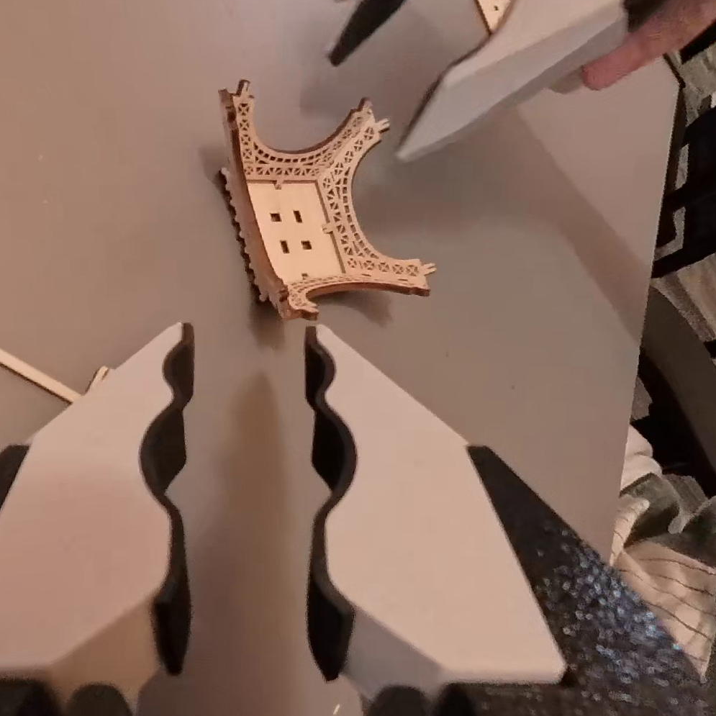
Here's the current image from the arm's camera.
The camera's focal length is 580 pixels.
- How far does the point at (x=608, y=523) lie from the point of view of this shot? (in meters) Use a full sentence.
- The distance from the camera to the point at (x=608, y=523) is 0.327 m.
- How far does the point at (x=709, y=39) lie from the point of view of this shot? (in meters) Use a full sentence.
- The distance from the camera to the point at (x=709, y=39) is 1.395 m.
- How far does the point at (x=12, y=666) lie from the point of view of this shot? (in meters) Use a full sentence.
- The distance from the camera to the point at (x=12, y=666) is 0.055 m.
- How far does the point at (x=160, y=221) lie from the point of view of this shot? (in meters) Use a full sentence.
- The distance from the camera to the point at (x=160, y=221) is 0.173 m.
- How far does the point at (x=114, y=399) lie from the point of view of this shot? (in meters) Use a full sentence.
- The distance from the camera to the point at (x=114, y=399) is 0.099 m.
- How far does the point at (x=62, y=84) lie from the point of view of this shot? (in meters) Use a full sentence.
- The distance from the camera to the point at (x=62, y=84) is 0.159 m.
